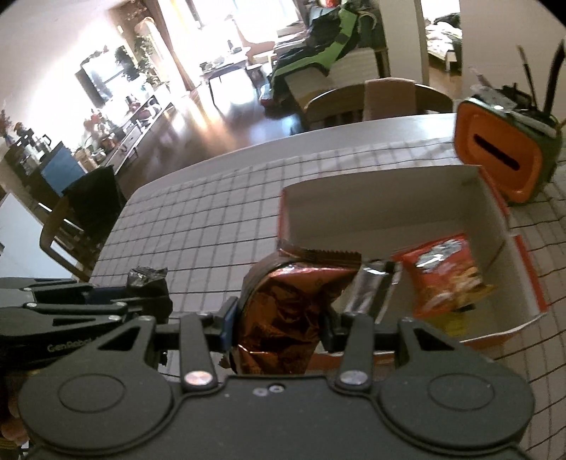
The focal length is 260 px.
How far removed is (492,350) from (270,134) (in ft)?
7.582

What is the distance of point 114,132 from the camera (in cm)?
253.4

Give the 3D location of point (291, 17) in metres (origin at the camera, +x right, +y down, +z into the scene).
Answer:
(0.210, -3.737, 3.253)

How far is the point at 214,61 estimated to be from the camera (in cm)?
293.3

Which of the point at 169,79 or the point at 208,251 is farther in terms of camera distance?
the point at 169,79

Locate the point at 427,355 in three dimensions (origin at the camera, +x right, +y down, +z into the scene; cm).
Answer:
(4.1, 3.2, 6.0)

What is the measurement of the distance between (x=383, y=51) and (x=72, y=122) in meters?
3.213

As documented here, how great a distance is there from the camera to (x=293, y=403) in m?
0.049

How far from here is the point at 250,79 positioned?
3.208 metres

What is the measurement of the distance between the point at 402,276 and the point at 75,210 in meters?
1.321

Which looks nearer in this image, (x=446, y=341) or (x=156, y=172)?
(x=446, y=341)

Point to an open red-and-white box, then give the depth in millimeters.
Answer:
(502,226), 222 millimeters

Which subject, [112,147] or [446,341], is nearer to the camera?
[446,341]

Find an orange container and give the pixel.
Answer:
(495, 152)

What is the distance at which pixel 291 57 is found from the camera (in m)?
1.525

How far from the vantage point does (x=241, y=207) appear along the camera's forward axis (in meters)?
0.508

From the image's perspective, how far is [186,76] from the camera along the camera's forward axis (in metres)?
3.842

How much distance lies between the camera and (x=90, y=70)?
7.223 ft

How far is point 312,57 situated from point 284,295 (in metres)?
1.830
